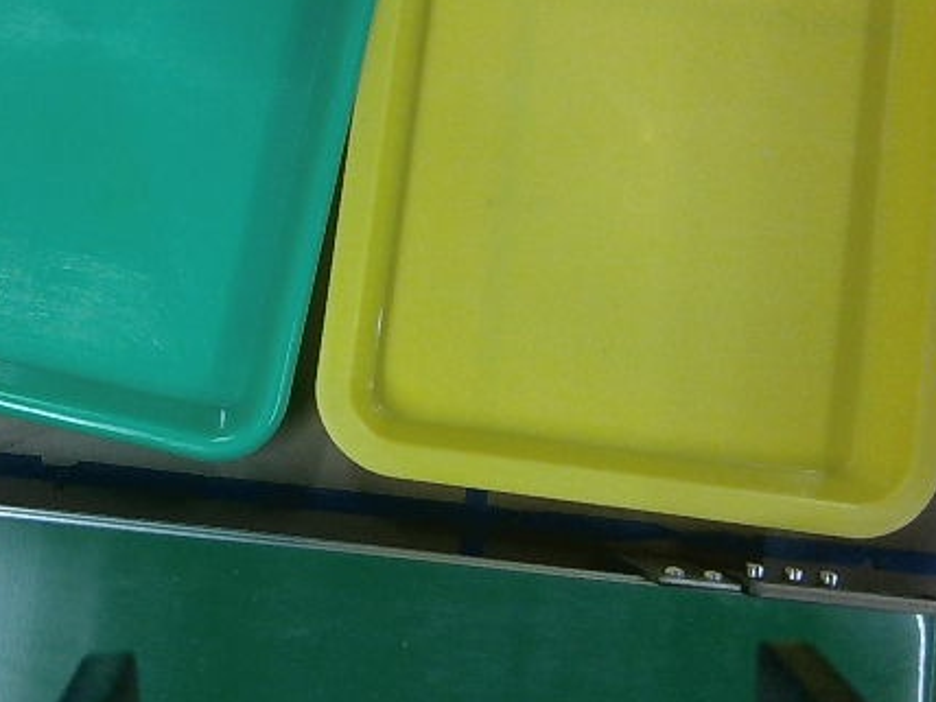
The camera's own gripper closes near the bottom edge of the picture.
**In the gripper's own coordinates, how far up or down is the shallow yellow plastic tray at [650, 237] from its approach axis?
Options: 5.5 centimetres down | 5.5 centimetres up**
5.5 centimetres up

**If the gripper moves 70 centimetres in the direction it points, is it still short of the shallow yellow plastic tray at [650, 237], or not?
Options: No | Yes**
No

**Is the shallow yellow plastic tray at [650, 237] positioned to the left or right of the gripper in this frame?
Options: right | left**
right

